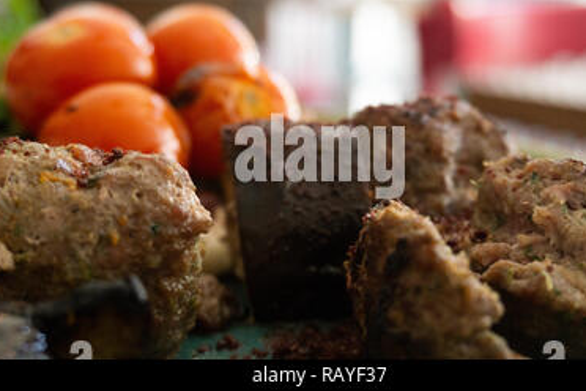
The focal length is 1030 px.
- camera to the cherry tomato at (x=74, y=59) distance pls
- ~30.2 cm
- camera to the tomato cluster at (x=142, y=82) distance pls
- ~30.9 cm
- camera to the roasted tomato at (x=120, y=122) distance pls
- ~26.5 cm
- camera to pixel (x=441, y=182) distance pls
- ~25.4 cm
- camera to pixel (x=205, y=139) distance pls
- ~29.6 cm
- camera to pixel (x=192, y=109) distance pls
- ~29.8 cm
